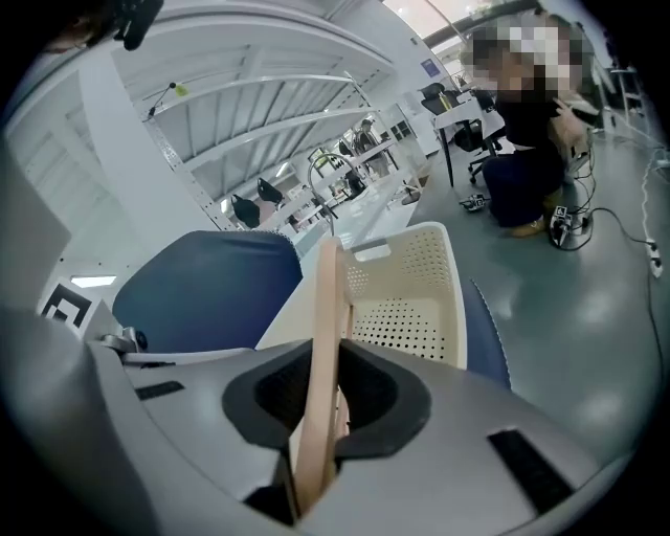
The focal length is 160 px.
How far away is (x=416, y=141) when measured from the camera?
2990 millimetres

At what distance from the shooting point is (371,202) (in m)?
1.326

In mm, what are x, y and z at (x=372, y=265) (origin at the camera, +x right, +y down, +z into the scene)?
(68, 5, 275)

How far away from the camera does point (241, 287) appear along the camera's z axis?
304 millimetres

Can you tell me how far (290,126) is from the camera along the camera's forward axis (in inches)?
28.18

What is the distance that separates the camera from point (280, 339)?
234mm

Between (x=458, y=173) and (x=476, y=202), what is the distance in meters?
1.042

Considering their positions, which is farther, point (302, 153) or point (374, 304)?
point (302, 153)

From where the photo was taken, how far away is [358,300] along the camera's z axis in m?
0.349

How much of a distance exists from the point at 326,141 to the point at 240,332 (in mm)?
1961

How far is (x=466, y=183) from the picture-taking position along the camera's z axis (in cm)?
119.2

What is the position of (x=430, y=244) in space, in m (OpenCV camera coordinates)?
(0.134, -0.025, 0.199)

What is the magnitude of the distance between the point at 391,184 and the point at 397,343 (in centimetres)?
151.4

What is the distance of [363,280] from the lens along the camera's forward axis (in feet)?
1.003

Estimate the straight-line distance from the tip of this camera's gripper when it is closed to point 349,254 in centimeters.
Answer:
19.5

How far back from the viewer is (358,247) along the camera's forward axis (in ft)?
0.880

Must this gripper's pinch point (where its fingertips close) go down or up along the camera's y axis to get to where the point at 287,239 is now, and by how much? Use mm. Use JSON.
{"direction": "up", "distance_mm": 110}

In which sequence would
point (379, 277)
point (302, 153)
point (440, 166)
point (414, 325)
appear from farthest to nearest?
1. point (440, 166)
2. point (302, 153)
3. point (379, 277)
4. point (414, 325)

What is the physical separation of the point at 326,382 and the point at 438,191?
199.8cm

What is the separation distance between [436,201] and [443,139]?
596 mm

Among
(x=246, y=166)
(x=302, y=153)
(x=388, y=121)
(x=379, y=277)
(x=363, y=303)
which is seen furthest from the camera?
(x=388, y=121)

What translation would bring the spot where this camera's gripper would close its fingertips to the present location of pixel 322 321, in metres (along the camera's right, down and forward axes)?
(0.001, -0.022, -0.027)

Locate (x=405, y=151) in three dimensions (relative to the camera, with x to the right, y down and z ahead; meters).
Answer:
(1.745, -2.720, 3.185)

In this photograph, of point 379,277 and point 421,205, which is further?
point 421,205

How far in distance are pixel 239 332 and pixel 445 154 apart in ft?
6.309

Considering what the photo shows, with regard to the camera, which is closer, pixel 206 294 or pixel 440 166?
pixel 206 294

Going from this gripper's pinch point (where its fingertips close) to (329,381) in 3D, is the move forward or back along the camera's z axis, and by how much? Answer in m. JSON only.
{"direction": "back", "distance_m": 0.036}
